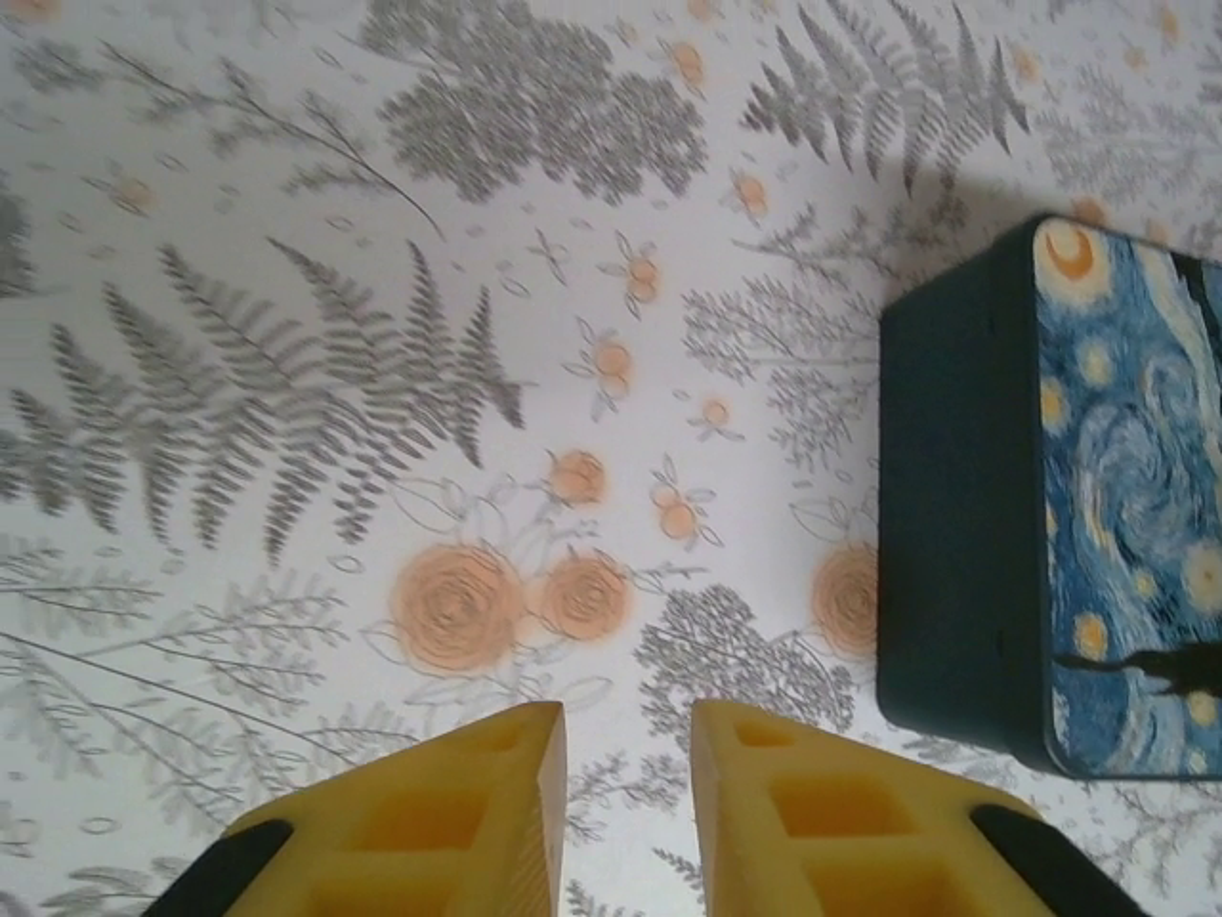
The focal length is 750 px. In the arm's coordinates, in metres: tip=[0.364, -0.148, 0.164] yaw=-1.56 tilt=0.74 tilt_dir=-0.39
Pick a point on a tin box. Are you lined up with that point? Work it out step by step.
Tin box: pixel (955, 516)
Spot straight below the gripper: (470, 669)
Offset right in the image ≈ 0.152 m
Offset up in the image ≈ 0.046 m
Image right, in the arm's axes = (cos(yaw), sin(yaw)) = (cos(-1.56), sin(-1.56)) = (0.011, -1.000)
Image up, in the arm's axes = (-sin(yaw), cos(yaw)) = (1.000, 0.011)
Move = offset right * image right + offset up * image up = 0.152 * (0.011, -1.000) + 0.046 * (1.000, 0.011) = (0.048, -0.151) m
Target = tip + move = (0.364, -0.148) + (0.048, -0.151) = (0.412, -0.299) m
Length of the move = sqrt(0.048^2 + (-0.151)^2) = 0.158 m
Lined up (within 0.02 m)? 0.158 >= 0.02, so no
